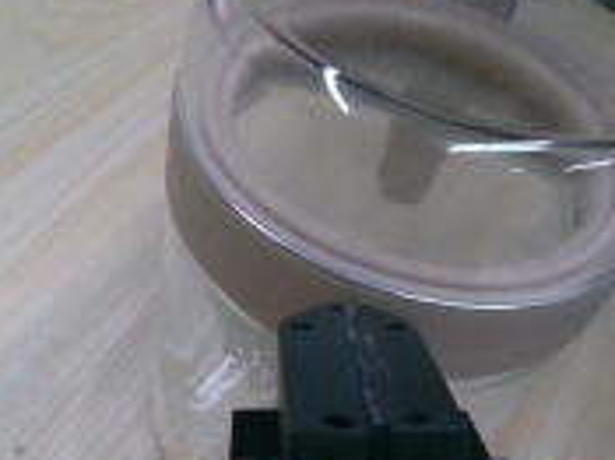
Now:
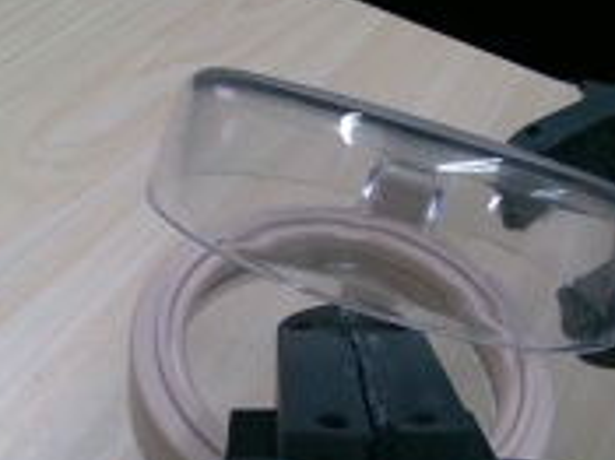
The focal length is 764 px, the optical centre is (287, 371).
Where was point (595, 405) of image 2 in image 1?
out of view
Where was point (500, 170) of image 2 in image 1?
moved
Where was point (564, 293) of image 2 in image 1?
moved
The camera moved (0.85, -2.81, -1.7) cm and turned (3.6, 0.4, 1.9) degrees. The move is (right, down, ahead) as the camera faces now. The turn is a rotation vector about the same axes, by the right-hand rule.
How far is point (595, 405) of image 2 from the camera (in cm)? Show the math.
Same point in image 1: out of view, so can't triangulate
Depth by eye ≈ 27.0 cm
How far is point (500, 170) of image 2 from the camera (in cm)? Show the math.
Same point in image 1: it moved, so can't triangulate
Depth by eye ≈ 9.7 cm
